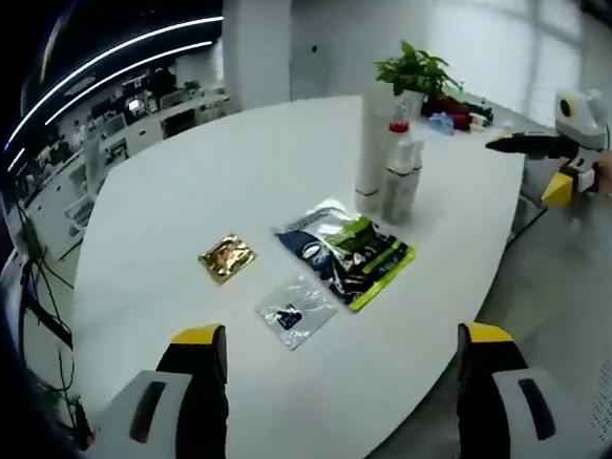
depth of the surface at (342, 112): 84.3 centimetres
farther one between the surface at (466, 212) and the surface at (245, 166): The surface at (245, 166)
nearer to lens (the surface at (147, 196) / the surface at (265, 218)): The surface at (265, 218)
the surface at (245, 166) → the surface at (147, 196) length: 25.5 centimetres
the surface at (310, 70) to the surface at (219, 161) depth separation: 215.4 centimetres
